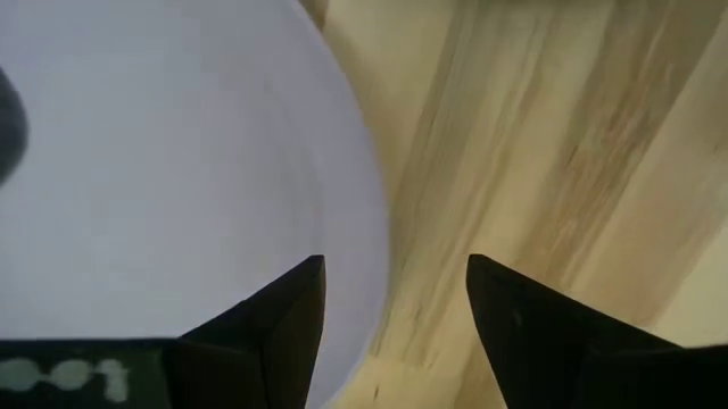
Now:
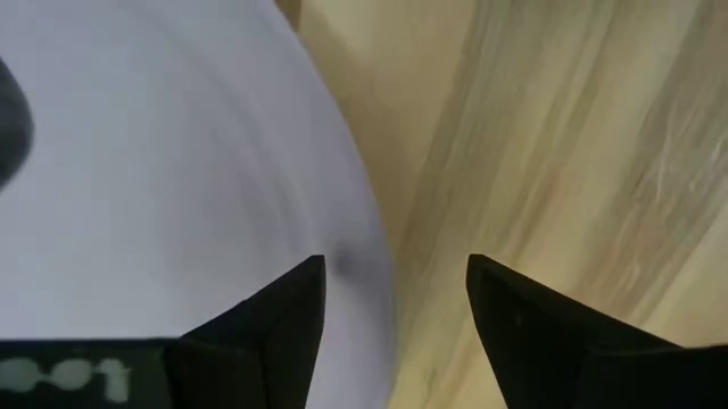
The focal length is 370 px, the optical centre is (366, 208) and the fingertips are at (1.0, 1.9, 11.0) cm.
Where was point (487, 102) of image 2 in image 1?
[459, 94]
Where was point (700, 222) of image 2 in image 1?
[617, 187]
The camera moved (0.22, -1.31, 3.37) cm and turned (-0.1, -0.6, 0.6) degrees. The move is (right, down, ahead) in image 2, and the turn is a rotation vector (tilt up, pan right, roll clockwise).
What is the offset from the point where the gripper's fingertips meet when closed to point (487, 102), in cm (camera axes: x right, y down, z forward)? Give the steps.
Same point in image 1: (459, 94)
Lens distortion: small
Corrected for the turn = (459, 94) rotated by (0.1, 0.6, -0.6) degrees = (462, 92)
Shift in x = 462 - 487 = -25 px
Pixels from centre = 462 - 366 = 96 px
Depth = (focal length * move right - pixels from centre * move ahead) / shift = (370 * 0.22 - 96 * 3.37) / (-25) = (81.4 - 323.52) / (-25) = -242.12 / (-25) = 9.7 cm
Right of the camera = (x - centre x) * depth / focal length = (487 - 366) * 9.7 / 370 = 3.2 cm
Down from the camera = (y - centre y) * depth / focal length = (102 - 208) * 9.7 / 370 = -2.8 cm
Offset = (right, down, depth) - fingertips = (3.2, -2.8, 9.7) - (1.0, 1.9, 11.0) = (2.2, -4.7, -1.3) cm
Between the fingers? no
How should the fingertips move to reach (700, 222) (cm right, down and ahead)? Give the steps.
Same point in image 1: (617, 187)
Lens distortion: small
Corrected for the turn = (617, 187) rotated by (0.1, 0.6, -0.6) degrees = (622, 184)
Shift in x = 622 - 700 = -78 px
Pixels from centre = 622 - 366 = 256 px
Depth = (focal length * move right - pixels from centre * move ahead) / shift = (370 * 0.22 - 256 * 3.37) / (-78) = (81.4 - 862.72) / (-78) = -781.32 / (-78) = 10.0 cm
Right of the camera ≈ 9.2 cm
Down from the camera ≈ 0.4 cm
Offset = (right, down, depth) - fingertips = (9.2, 0.4, 10.0) - (1.0, 1.9, 11.0) = (8.2, -1.5, -1.0) cm
Between the fingers? no
